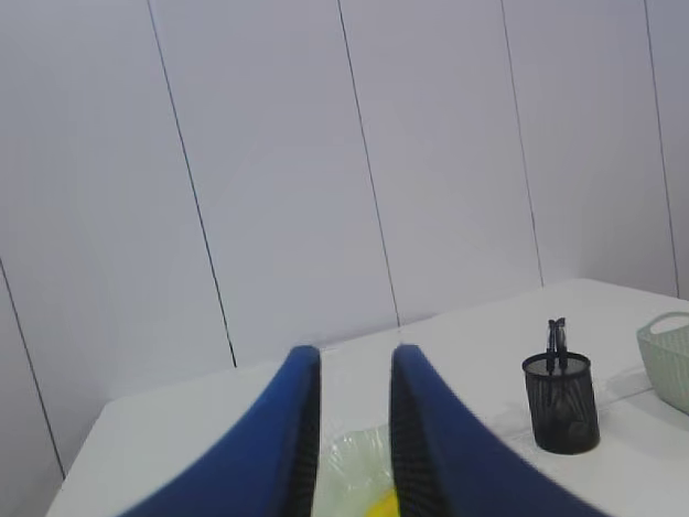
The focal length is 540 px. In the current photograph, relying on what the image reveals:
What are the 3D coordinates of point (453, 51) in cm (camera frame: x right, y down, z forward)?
(22.2, -42.1, 109.4)

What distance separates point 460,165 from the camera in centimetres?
113.9

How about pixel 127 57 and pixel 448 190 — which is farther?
pixel 448 190

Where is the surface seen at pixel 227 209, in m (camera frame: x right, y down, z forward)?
(-0.231, -0.096, 1.069)

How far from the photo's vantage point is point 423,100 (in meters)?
1.10

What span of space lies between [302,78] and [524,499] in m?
1.06

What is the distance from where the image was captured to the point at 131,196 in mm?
1029

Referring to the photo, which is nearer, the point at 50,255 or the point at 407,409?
the point at 407,409

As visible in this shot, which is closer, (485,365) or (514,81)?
(485,365)

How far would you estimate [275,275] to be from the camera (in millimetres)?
1113

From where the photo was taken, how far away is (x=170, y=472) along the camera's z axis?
0.79 metres

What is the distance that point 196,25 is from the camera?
99.8 cm

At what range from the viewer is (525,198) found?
1182mm

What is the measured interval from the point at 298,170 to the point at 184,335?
40.4 centimetres

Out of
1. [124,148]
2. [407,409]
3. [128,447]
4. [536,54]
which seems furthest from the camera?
[536,54]

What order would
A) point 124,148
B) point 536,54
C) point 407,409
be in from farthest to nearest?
point 536,54 → point 124,148 → point 407,409

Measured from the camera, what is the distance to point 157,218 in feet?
3.43

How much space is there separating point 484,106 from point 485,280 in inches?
14.71

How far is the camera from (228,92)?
102.9 cm

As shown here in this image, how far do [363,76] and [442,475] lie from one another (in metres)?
1.07

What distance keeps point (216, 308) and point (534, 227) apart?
2.312 ft

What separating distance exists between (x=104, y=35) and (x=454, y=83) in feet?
2.20

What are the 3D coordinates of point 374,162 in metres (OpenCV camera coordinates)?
(0.061, -0.197, 1.106)
